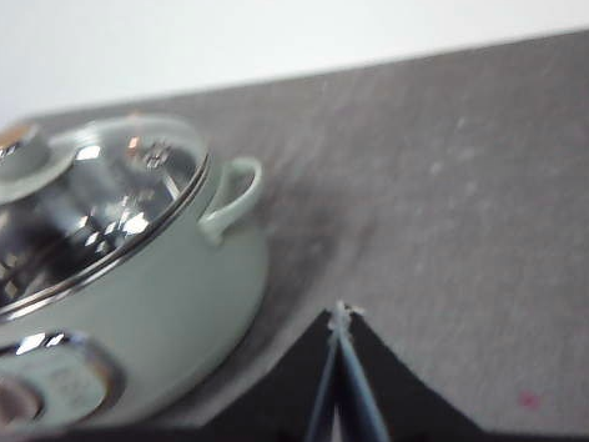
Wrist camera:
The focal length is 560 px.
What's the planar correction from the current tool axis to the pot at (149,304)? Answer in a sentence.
The gripper should go 12.0 cm to the left and 10.5 cm down.

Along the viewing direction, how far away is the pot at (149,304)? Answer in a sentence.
The camera sees the pot at (149,304) at a depth of 34.8 cm.

